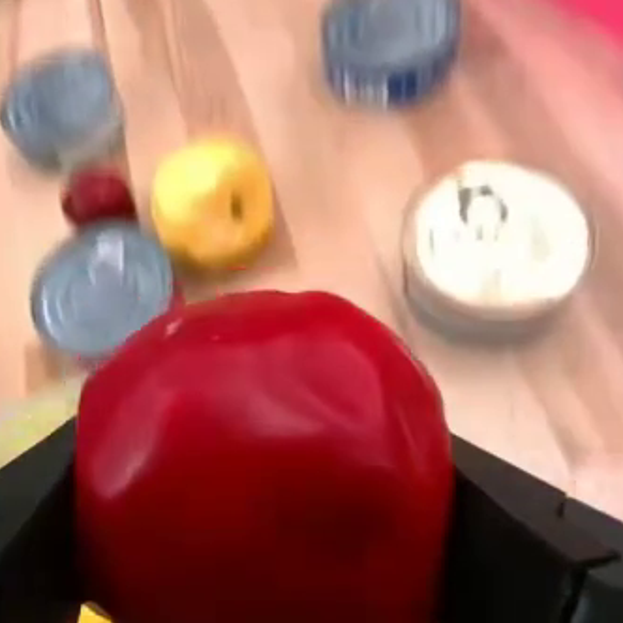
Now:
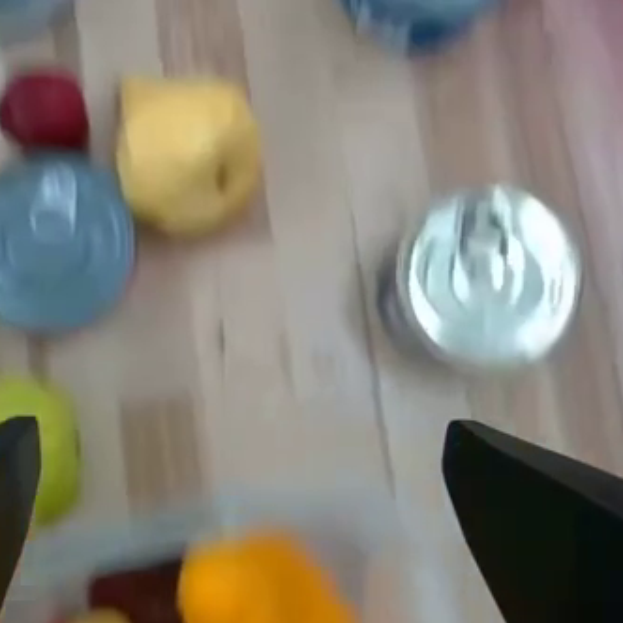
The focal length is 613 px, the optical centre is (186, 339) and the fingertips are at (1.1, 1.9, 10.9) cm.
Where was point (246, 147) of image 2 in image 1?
[255, 183]
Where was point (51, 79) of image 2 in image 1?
[103, 178]
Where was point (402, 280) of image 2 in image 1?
[416, 260]
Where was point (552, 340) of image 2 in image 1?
[578, 278]
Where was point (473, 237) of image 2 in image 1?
[472, 209]
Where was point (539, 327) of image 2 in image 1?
[559, 269]
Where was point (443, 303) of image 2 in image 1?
[458, 267]
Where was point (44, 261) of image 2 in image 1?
[100, 300]
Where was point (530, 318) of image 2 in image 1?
[546, 262]
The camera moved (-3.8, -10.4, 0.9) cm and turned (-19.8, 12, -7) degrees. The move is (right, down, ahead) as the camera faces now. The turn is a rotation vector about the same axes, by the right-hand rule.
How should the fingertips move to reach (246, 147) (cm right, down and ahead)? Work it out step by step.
Same point in image 1: (255, 183)
Lens distortion: small
With the camera's turn undone = (255, 183) rotated by (19.8, -12, 7) degrees = (162, -71)
Shift in y = -71 - 147 = -218 px
Pixels from centre = -71 - 339 = -410 px
Depth = (focal length · move down - pixels from centre · move ahead) / shift = (613 · (-10.4) - (-410) · 0.9) / (-218) = (-6375.2 - (-369)) / (-218) = -6006.2 / (-218) = 27.6 cm
Right of the camera = (x - centre x) · depth / focal length = (246 - 186) · 27.6 / 613 = 2.7 cm
Down from the camera = (y - centre y) · depth / focal length = (147 - 339) · 27.6 / 613 = -8.6 cm
Offset = (right, down, depth) - fingertips = (2.7, -8.6, 27.6) - (1.1, 1.9, 10.9) = (1.6, -10.5, 16.7) cm
Between the fingers? no
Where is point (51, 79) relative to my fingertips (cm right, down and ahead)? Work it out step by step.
Same point in image 1: (103, 178)
Lens distortion: small
With the camera's turn undone = (103, 178) rotated by (19.8, -12, 7) degrees = (-22, -122)
Shift in y = -122 - 79 = -201 px
Pixels from centre = -122 - 339 = -461 px
Depth = (focal length · move down - pixels from centre · move ahead) / shift = (613 · (-10.4) - (-461) · 0.9) / (-201) = (-6375.2 - (-414.9)) / (-201) = -5960.3 / (-201) = 29.7 cm
Right of the camera = (x - centre x) · depth / focal length = (51 - 186) · 29.7 / 613 = -6.5 cm
Down from the camera = (y - centre y) · depth / focal length = (79 - 339) · 29.7 / 613 = -12.6 cm
Offset = (right, down, depth) - fingertips = (-6.5, -12.6, 29.7) - (1.1, 1.9, 10.9) = (-7.6, -14.5, 18.8) cm
Between the fingers? no
